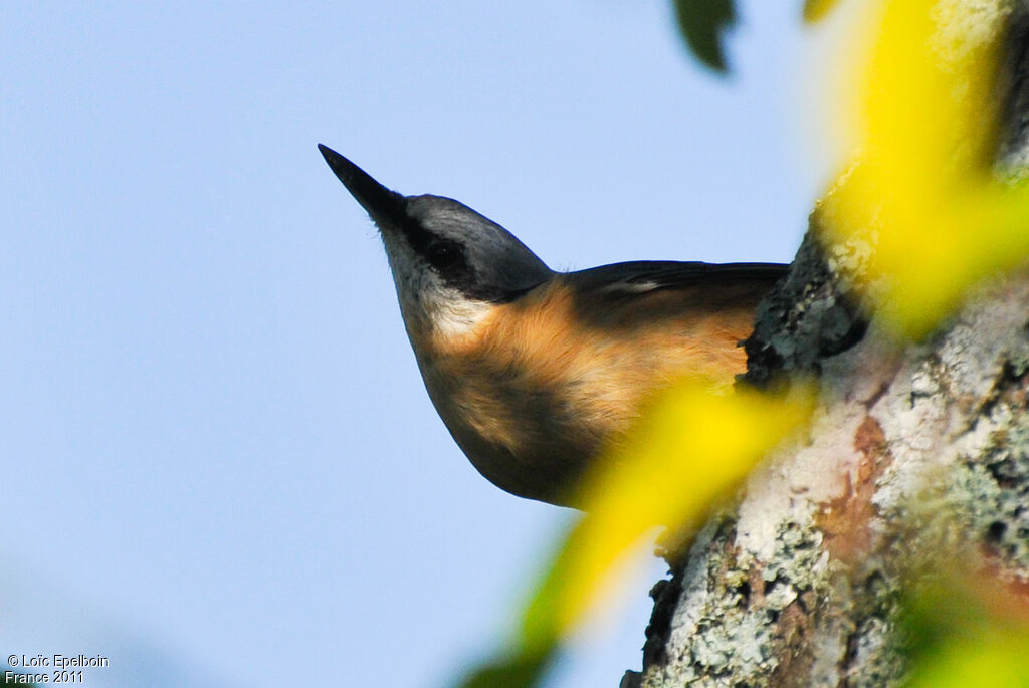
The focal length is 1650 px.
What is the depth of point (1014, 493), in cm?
20.6
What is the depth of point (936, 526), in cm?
20.7
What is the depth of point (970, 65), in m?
0.22
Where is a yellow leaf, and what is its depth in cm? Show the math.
Position in the image: (657, 490)
Edge pixels: (524, 627), (806, 390)
Size in the image = √((806 - 524)² + (627 - 390)²) = 368 px
Real size ≈ 5.0 cm
Depth = focal length × real size / size in the image = 1650 × 5.0 / 368 = 22.4 cm
